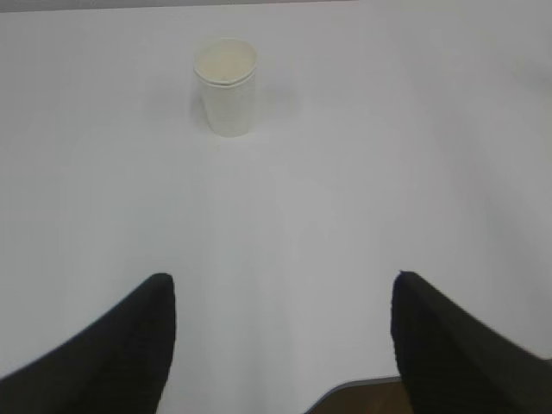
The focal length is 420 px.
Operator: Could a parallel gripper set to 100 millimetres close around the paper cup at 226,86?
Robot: yes
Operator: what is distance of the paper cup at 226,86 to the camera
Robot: 42.3 centimetres
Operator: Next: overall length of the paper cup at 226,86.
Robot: 10.5 centimetres
